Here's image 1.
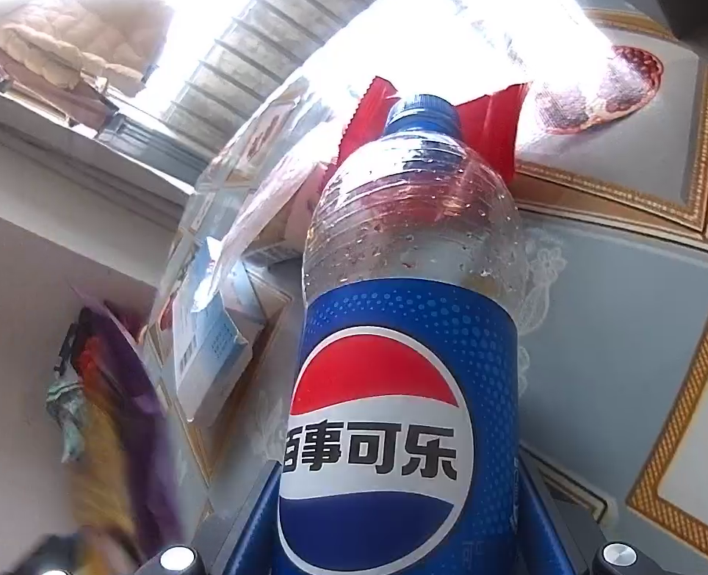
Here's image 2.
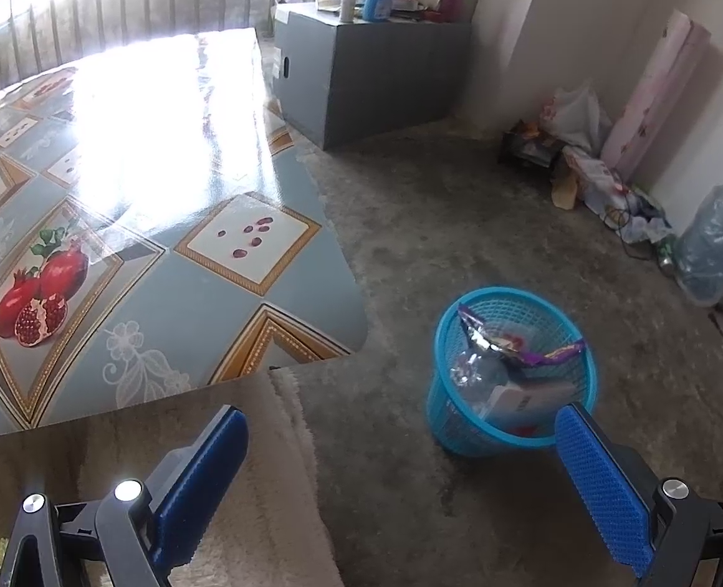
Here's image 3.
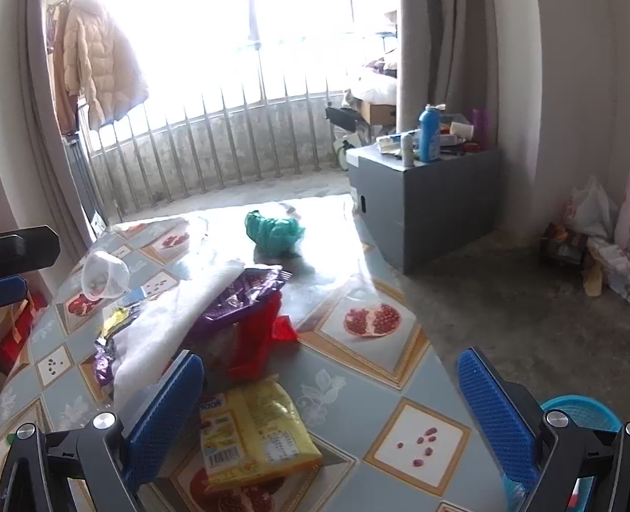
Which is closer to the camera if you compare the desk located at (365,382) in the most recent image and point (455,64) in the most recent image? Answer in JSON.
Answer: {"result": "desk located at (365,382) in the most recent image"}
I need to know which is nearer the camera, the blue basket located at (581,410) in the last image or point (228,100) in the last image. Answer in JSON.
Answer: {"result": "blue basket located at (581,410) in the last image"}
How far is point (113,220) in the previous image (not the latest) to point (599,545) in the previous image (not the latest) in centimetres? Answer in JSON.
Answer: {"result_cm": 80.7}
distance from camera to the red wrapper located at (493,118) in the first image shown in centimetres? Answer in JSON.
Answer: {"result_cm": 15.0}
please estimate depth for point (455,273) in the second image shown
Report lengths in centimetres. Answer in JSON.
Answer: {"result_cm": 84.3}
